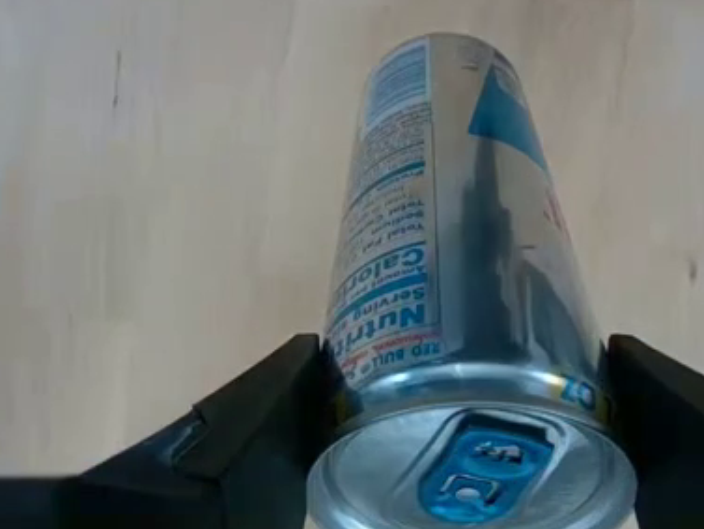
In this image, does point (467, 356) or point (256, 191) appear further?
point (256, 191)

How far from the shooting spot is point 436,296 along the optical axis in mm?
93

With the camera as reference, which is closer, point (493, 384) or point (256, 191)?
point (493, 384)

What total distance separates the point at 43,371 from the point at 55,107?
10.3 centimetres

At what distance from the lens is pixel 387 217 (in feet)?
0.366

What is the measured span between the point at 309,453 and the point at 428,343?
24 mm

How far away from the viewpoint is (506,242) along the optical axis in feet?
0.329

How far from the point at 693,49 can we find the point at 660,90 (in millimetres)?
23

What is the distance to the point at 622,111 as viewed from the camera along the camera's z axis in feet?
0.804

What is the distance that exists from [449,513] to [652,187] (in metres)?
0.201

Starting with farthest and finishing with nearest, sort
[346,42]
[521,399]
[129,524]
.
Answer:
[346,42] → [521,399] → [129,524]

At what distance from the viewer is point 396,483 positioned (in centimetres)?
9.2

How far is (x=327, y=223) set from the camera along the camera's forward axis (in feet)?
0.801

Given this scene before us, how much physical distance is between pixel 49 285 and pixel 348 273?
0.585 feet

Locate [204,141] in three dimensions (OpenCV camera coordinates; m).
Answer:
(-0.058, -0.049, 0.242)

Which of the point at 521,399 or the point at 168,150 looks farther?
the point at 168,150

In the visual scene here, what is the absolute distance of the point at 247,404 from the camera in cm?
7.7

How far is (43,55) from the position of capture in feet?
0.783

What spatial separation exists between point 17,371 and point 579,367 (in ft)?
0.752

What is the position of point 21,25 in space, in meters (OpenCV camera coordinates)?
(-0.127, -0.092, 0.238)

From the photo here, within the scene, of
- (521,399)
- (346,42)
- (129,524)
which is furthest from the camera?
(346,42)

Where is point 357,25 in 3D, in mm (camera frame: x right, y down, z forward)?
(3, -96, 241)

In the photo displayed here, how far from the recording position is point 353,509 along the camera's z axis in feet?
0.312
